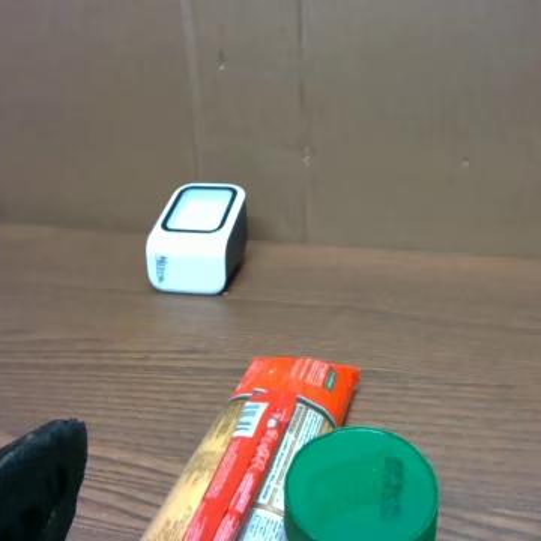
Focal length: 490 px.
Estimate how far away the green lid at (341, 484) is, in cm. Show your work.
Actual span ≈ 6.2 cm
Opposite edges: (286, 484), (436, 484)
Span in the image = 436 − 286 = 150 px
Distance from the camera = focal length × actual span / span in the image = 490 × 6.2 / 150 = 20.3 cm
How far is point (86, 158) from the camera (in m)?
0.682
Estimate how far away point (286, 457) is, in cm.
27.3
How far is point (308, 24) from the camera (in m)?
0.539
